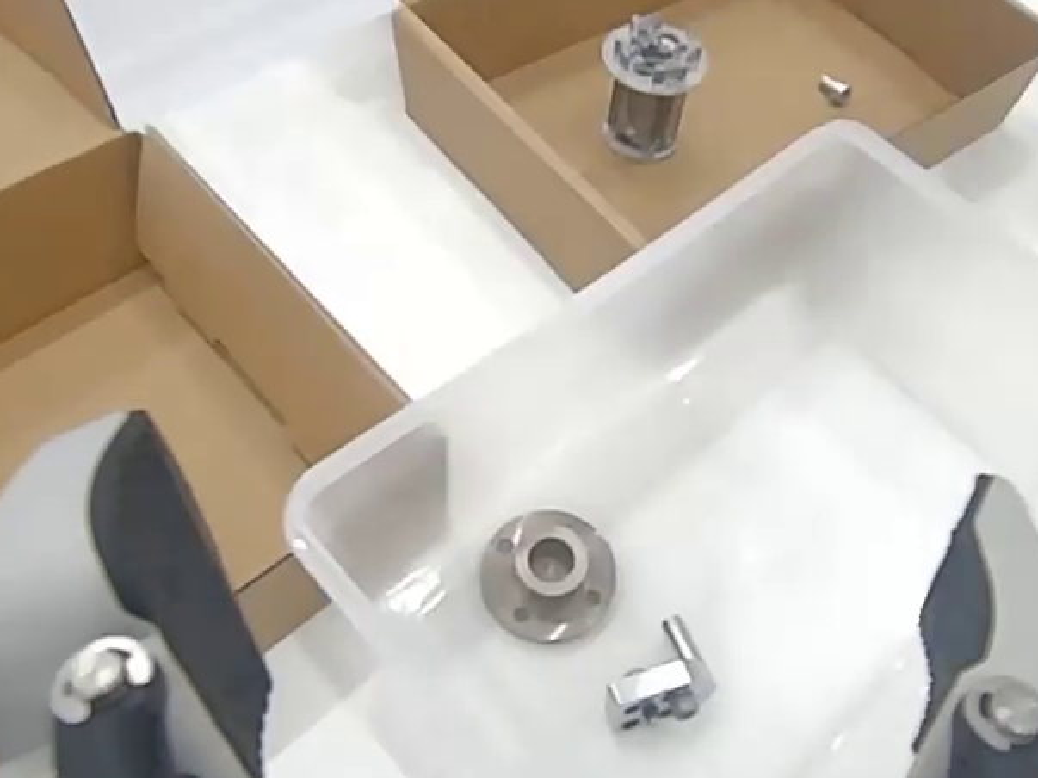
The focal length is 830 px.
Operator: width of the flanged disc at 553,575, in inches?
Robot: Approximately 2.2 in.
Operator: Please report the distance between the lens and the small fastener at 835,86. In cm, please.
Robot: I'd estimate 50.3 cm.
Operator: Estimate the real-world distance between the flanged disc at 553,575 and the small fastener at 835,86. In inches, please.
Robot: Just about 14.5 in.
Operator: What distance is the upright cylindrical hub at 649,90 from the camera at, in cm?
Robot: Maybe 41.9 cm.
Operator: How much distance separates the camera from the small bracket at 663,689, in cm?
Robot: I'd estimate 31.4 cm.
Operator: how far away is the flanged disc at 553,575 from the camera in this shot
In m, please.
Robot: Close to 0.338 m.
